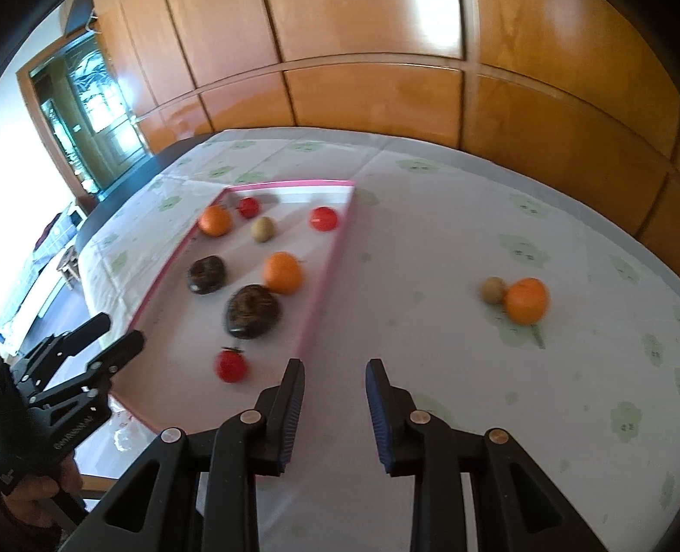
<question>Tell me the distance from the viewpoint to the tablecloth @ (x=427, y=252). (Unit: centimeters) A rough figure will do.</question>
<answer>around 25 cm</answer>
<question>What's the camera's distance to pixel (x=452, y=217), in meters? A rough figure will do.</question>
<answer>around 0.28 m</answer>
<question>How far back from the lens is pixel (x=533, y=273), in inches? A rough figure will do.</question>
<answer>around 9 in</answer>
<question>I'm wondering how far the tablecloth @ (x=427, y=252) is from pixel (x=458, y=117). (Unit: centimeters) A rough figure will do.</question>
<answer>around 29 cm</answer>
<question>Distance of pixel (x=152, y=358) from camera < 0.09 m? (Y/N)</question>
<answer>N</answer>
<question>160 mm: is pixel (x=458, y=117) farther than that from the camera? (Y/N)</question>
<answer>Y</answer>
